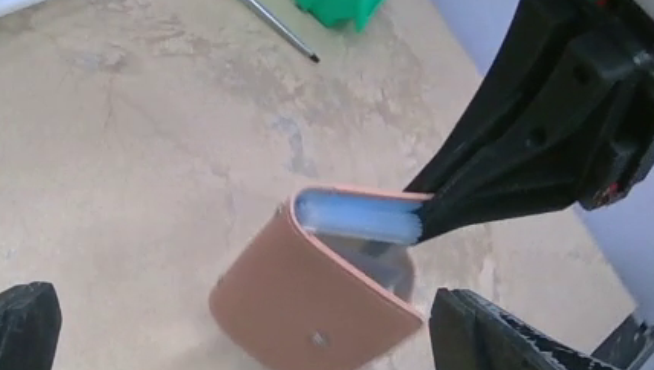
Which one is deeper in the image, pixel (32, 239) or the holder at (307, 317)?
Pixel (32, 239)
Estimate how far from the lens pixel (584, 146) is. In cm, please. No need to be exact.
Around 28 cm
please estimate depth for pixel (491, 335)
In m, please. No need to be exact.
Around 0.11 m
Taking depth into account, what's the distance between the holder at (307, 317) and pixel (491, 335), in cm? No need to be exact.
Around 18 cm
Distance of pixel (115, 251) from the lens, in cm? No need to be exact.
Around 37 cm
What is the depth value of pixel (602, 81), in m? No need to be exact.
Around 0.23 m
